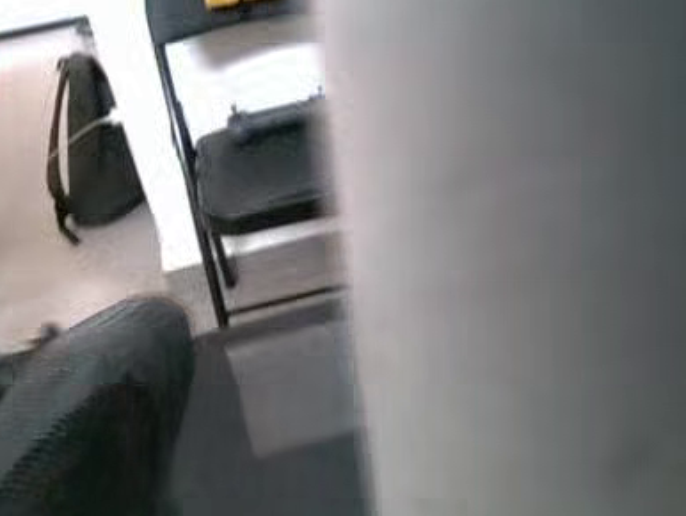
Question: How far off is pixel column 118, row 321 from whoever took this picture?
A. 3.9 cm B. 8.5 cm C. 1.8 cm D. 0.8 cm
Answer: B

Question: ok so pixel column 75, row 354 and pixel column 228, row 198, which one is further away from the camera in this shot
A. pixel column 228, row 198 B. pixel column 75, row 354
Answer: A

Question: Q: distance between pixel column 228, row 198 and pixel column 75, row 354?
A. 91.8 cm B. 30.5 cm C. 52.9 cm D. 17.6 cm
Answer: A

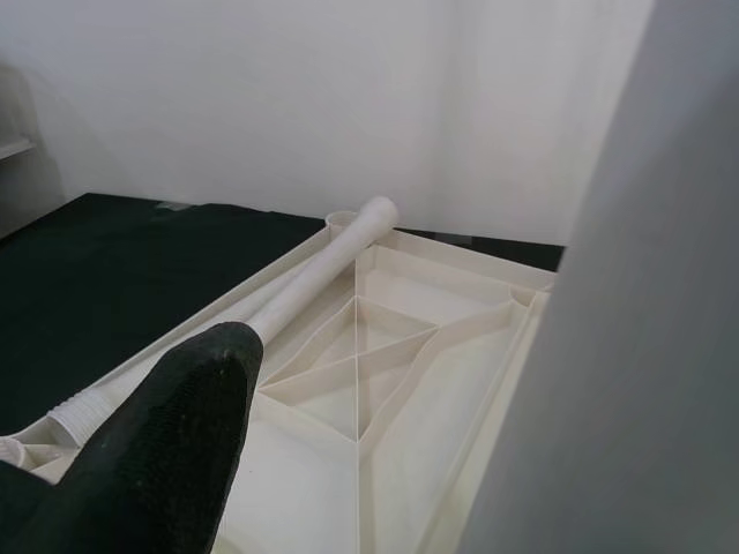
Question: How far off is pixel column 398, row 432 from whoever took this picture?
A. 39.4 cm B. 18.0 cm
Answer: A

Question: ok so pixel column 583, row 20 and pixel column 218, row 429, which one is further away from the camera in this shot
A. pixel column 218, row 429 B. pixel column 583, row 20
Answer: B

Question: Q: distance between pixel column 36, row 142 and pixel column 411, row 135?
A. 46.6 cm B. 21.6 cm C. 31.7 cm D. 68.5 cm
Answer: D

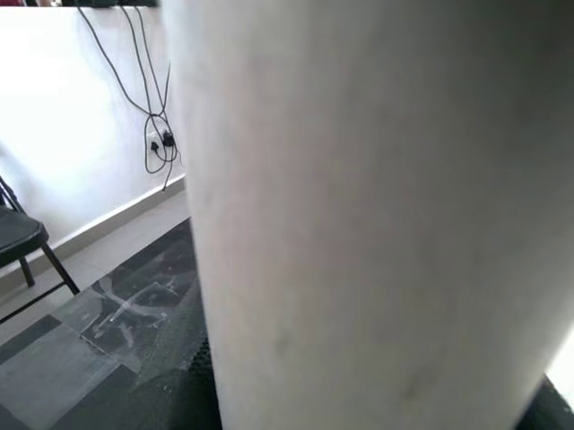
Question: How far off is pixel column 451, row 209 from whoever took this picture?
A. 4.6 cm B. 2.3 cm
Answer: A

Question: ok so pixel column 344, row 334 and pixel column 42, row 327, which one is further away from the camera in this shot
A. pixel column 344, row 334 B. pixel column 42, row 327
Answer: B

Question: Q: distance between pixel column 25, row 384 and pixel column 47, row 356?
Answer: 1.6 cm

